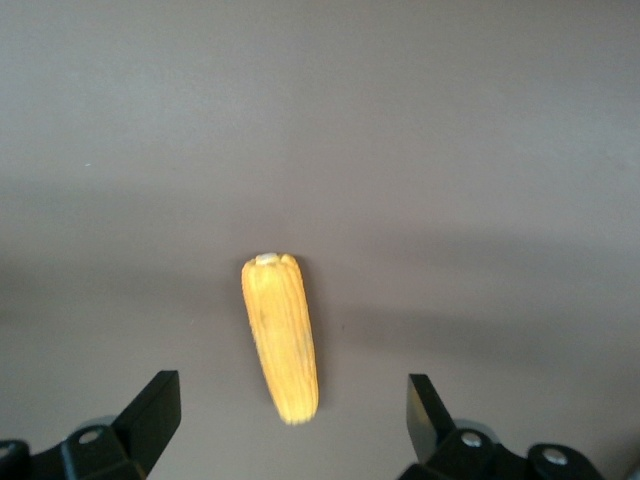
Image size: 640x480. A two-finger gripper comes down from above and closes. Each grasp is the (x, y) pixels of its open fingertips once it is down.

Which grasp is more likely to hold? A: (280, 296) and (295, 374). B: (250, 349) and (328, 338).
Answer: B

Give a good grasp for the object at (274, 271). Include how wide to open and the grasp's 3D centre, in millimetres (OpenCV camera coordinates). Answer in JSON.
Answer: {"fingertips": [[250, 340], [324, 329]], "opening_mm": 70, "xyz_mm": [-32, 86, 355]}

